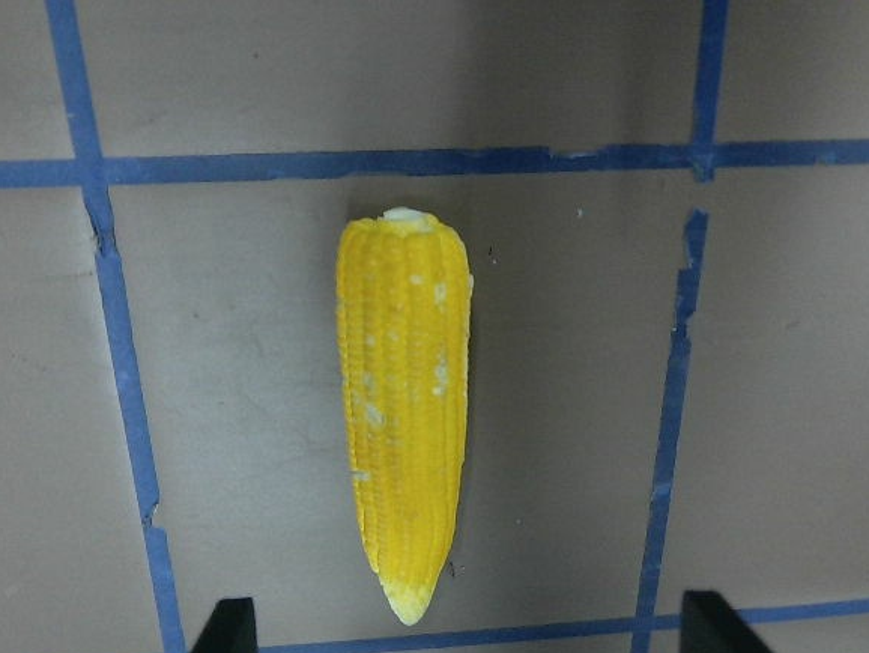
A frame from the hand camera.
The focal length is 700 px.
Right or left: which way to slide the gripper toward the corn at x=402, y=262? left
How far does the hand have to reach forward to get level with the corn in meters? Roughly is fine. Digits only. 0.09
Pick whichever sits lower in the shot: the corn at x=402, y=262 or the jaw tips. the jaw tips
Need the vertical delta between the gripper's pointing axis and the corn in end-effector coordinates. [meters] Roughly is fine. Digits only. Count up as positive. +0.08
